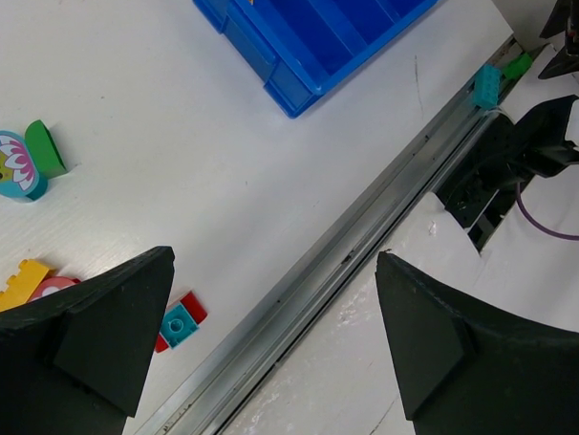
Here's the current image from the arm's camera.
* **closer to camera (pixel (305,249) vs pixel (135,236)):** pixel (135,236)
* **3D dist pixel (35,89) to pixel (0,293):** 0.204 m
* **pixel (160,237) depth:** 0.400 m
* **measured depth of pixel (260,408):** 0.409 m
